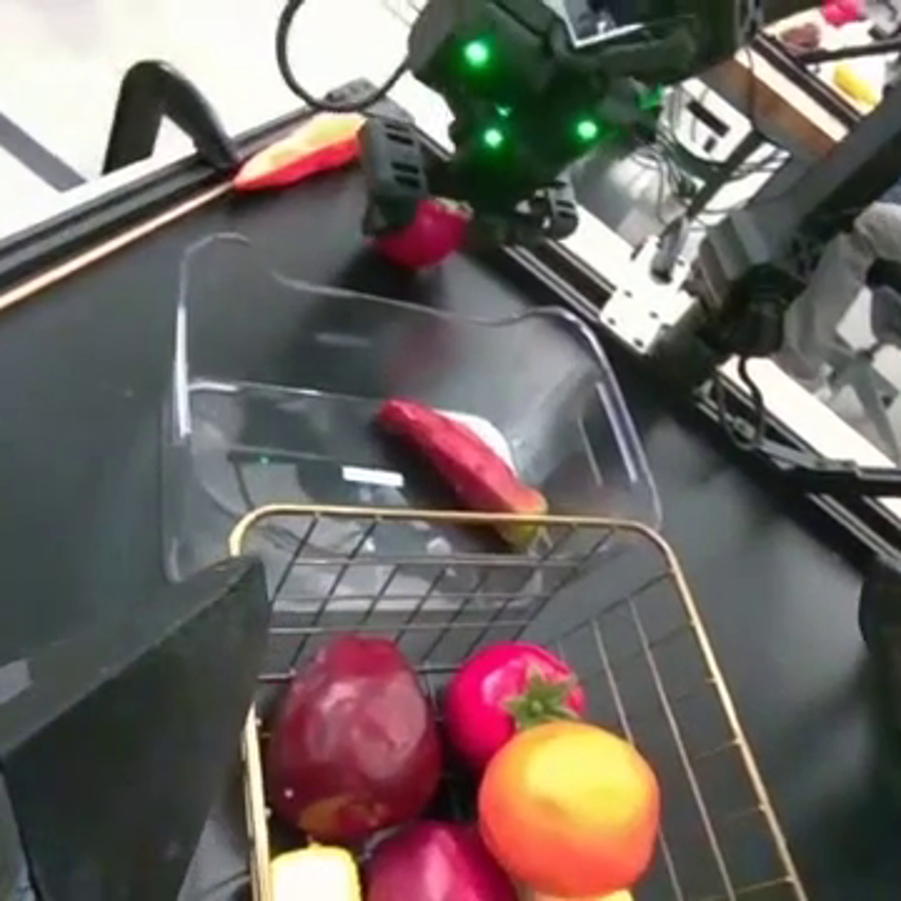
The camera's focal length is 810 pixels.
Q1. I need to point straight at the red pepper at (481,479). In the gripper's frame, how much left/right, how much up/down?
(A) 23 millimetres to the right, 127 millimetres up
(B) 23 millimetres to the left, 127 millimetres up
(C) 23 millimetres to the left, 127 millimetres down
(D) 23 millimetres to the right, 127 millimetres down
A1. C

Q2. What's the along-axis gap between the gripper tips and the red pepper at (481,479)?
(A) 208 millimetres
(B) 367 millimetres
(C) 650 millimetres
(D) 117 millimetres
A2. B

